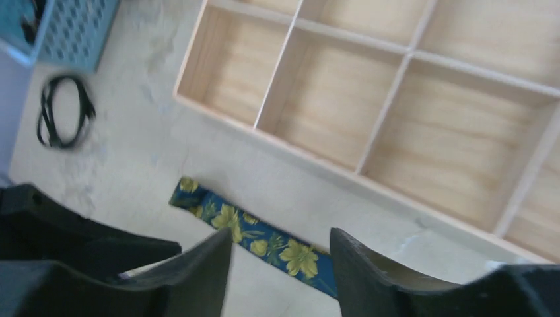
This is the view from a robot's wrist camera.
Along the approach direction, how far is the wooden tray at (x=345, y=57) past the fingertips in centimetres? Answer in a sentence.
The wooden tray lies ahead of the gripper tips, along the gripper axis, by 20.7 cm.
Horizontal alignment with the wooden tray requires moving which way, left or right? Answer in a sentence.
To grasp the wooden tray, the jaws have to slide right.
